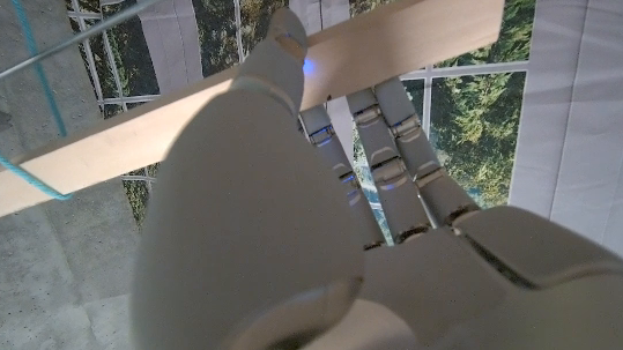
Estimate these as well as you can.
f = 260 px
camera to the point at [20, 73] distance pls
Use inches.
26.6 in

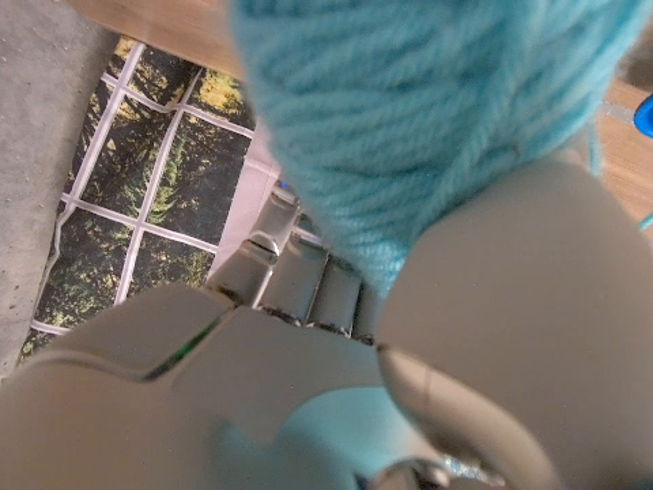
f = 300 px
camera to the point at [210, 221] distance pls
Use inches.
22.4 in

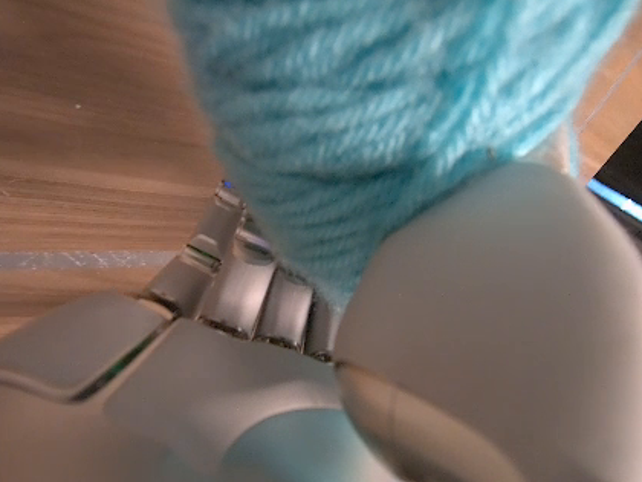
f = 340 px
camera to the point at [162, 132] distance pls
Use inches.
11.4 in

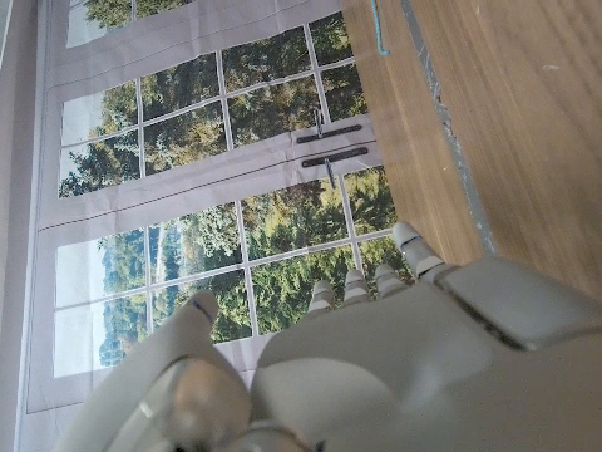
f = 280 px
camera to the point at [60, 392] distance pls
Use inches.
20.1 in

